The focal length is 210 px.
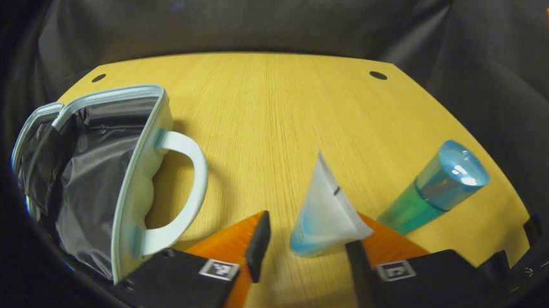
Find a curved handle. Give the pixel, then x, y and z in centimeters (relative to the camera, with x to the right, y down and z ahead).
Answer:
[185,190], at (-10.5, 5.0, 22.1)

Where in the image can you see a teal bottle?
(441, 186)

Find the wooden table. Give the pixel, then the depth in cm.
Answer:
(284,107), 34.6 cm

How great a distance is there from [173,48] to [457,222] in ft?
2.690

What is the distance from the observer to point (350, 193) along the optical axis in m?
0.228

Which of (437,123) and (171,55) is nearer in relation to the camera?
(437,123)

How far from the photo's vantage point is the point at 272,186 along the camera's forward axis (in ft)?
0.769

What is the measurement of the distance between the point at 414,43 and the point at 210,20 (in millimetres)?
676

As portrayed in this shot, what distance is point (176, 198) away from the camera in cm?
21.2

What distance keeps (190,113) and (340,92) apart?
297 millimetres

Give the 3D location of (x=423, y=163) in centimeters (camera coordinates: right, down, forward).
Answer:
(22.9, 2.6, 25.9)

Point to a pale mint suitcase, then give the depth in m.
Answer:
(140, 177), 0.168 m

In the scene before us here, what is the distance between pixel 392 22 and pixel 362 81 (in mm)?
315

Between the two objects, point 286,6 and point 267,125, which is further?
point 286,6

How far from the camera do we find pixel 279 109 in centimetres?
34.0

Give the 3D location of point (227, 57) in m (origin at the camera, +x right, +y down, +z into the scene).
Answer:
(-0.144, -0.300, 0.510)

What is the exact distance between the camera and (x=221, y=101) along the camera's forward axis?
1.148 ft

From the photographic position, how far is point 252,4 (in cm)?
41.6

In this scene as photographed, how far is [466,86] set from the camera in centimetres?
48.2

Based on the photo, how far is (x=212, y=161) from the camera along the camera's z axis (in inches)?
10.06

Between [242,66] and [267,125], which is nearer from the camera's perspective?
[267,125]
